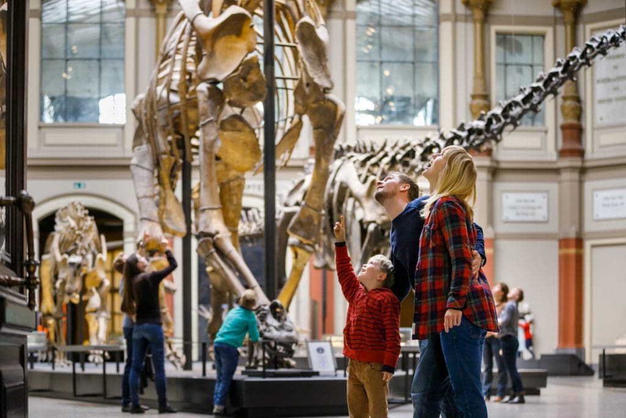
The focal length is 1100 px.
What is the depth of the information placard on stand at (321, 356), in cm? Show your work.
Endpoints: (321, 341), (321, 375)
True span: about 32.5 cm
Apparent span = 375 - 341 = 34 px
Distance = focal length * true span / apparent span = 1100 * 32.5 / 34 = 1051.5 cm
